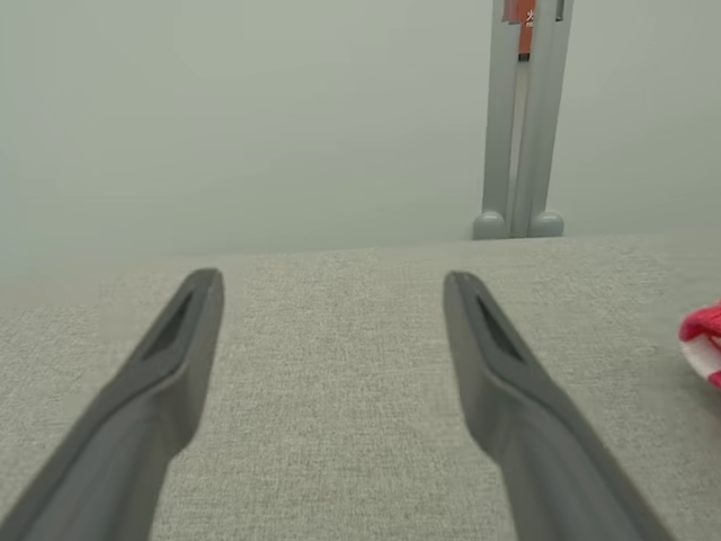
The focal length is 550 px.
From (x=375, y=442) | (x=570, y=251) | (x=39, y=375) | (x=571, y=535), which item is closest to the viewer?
(x=571, y=535)

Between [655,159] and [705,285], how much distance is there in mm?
403

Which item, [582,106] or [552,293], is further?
[582,106]

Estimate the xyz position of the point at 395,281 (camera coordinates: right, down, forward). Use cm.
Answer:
(2.2, 0.7, 35.1)

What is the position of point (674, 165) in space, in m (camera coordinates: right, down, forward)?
(0.374, -0.126, 0.680)

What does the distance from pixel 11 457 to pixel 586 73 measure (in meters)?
0.64

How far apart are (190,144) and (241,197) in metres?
0.09

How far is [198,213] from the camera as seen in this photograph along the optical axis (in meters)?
0.70

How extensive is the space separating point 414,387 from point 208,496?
0.340 feet

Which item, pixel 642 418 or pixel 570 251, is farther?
pixel 570 251

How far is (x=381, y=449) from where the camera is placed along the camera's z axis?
0.764 feet

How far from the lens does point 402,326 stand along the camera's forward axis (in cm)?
30.6

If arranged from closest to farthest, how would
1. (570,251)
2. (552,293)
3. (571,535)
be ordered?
(571,535), (552,293), (570,251)

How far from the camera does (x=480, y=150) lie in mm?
679

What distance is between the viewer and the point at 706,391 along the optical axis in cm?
25.3

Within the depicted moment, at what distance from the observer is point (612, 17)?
1.942 feet

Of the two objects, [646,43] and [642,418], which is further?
[646,43]

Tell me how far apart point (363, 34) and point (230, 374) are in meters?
0.46

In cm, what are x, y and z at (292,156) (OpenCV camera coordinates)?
(-8.4, -14.1, 67.0)

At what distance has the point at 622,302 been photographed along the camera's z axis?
31.7cm

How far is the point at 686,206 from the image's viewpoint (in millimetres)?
710

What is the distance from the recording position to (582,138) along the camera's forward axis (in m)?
0.66

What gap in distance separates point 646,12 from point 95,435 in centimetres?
68.5
